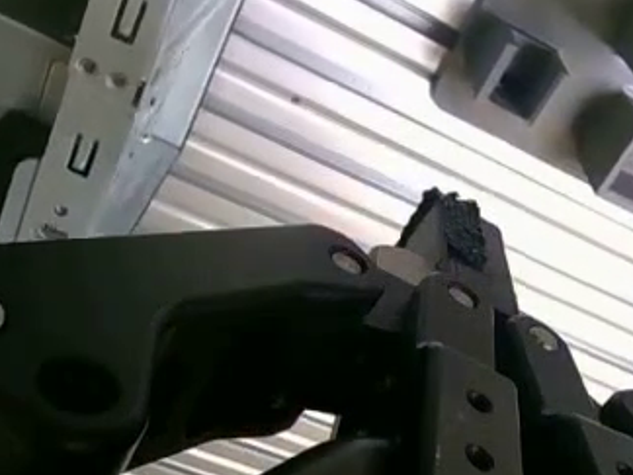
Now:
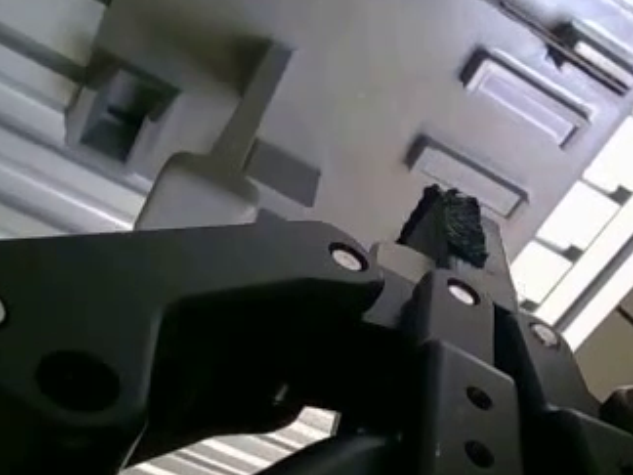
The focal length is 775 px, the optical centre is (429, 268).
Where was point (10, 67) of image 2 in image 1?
[385, 36]
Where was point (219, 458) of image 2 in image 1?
hidden
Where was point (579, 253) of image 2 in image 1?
out of view
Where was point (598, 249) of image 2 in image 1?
out of view
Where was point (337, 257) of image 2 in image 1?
on the gripper
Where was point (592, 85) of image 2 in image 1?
out of view
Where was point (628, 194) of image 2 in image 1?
out of view
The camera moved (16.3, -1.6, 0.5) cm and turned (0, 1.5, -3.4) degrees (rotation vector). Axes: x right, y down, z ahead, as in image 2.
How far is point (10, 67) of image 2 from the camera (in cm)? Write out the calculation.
Same point in image 1: (385, 36)
Lens distortion: small
With the camera's turn undone = (385, 36) rotated by (0, -1.5, 3.4) degrees = (378, 33)
Shift in x = 378 - 10 = 368 px
Pixels from centre = 378 - 429 = -51 px
Depth = (focal length × move right - pixels from centre × move ahead) / shift = (775 × 16.3 - (-51) × 0.5) / 368 = (12632.5 - (-25.5)) / 368 = 12658 / 368 = 34.4 cm
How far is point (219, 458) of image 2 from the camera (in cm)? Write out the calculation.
Same point in image 1: hidden, so can't triangulate
Estimated depth ≈ 47.0 cm
